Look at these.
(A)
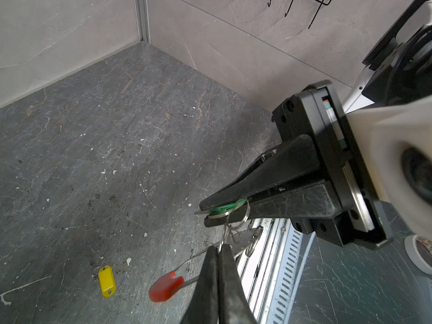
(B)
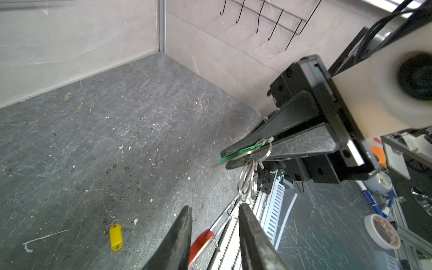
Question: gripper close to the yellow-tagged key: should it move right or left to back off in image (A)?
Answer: Right.

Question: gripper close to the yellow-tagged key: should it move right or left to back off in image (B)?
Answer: Right.

